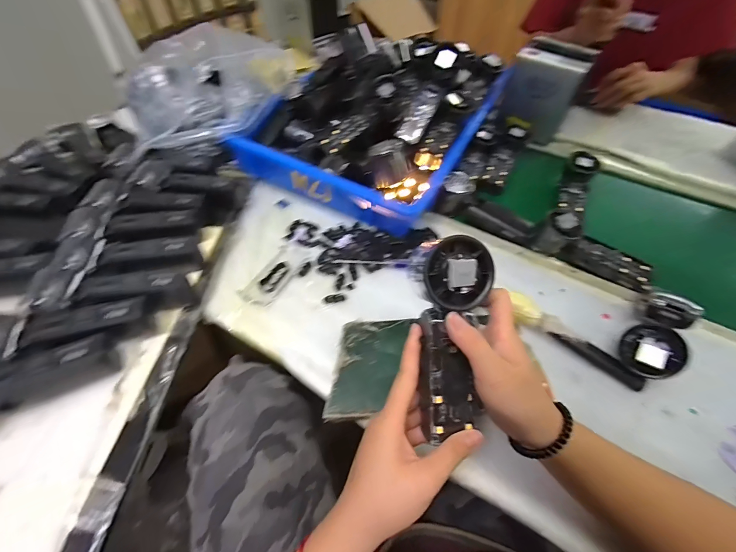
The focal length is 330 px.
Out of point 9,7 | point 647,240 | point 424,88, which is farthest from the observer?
point 9,7

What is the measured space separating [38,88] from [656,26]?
1.761 metres

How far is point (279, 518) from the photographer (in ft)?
1.101

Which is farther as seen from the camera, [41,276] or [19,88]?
[19,88]

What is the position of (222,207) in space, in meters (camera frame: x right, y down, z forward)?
(-0.229, -0.107, 0.512)

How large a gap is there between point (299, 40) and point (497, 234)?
877 millimetres

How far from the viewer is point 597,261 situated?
48.2 centimetres

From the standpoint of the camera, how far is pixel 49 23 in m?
0.988

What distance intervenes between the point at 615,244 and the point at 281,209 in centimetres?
84.8

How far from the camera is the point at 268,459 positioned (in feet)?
1.119

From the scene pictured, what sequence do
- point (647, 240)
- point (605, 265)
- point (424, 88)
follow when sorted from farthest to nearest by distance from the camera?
1. point (647, 240)
2. point (424, 88)
3. point (605, 265)

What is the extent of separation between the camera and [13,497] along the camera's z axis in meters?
0.286

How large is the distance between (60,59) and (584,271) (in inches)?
61.38

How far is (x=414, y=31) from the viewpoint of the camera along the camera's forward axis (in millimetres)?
1464

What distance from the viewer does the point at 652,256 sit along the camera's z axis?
761 millimetres

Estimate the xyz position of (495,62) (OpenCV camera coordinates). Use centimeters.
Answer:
(25.3, -42.3, 64.6)

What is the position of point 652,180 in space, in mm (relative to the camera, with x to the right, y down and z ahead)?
(584, -197, 670)

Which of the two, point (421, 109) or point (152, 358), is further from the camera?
point (421, 109)

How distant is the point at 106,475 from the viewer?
11.92 inches

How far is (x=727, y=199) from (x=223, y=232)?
93.3 cm

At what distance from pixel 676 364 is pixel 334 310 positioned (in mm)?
381

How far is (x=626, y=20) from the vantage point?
0.871 m
